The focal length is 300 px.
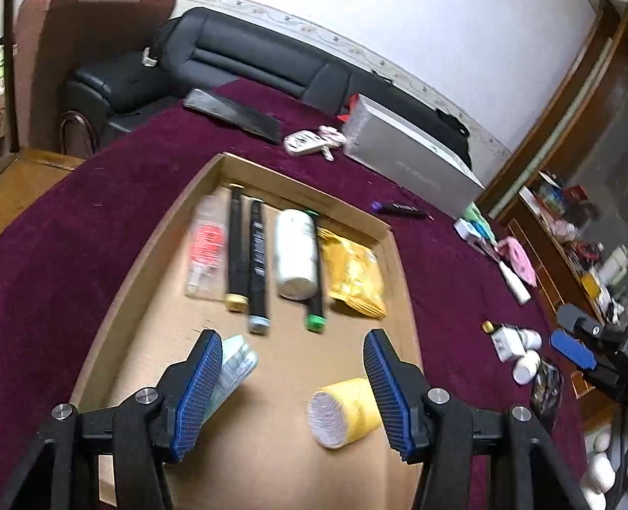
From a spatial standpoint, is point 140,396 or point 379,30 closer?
point 140,396

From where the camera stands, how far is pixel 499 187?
158.7 cm

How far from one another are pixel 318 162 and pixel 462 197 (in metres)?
0.31

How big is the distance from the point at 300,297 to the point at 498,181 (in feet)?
6.00

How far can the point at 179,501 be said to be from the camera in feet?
0.35

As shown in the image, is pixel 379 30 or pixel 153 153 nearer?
pixel 153 153

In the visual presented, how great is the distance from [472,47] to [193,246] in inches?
75.39

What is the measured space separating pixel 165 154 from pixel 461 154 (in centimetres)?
167.8

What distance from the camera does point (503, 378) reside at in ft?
1.05

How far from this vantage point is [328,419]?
0.16 meters

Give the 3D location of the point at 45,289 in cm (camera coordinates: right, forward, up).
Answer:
(-16.8, 13.4, -2.1)

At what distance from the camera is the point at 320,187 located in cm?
40.5

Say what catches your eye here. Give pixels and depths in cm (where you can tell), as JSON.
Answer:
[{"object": "white bottle", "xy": [296, 251], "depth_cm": 23.7}, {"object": "teal tissue pack", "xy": [234, 366], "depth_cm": 13.4}, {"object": "clear red-labelled packet", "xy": [207, 247]}, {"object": "shallow cardboard box", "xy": [140, 266], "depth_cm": 15.5}, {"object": "yellow snack pack", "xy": [355, 275], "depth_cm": 25.8}, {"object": "yellow tape roll", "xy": [344, 412], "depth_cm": 15.1}]

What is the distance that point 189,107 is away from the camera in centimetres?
38.5

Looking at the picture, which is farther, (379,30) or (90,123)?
(379,30)

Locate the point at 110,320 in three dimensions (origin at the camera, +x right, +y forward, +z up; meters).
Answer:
(-0.101, 0.125, -0.033)

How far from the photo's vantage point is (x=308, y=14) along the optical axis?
4.122 feet

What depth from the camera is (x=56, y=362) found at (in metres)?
0.12
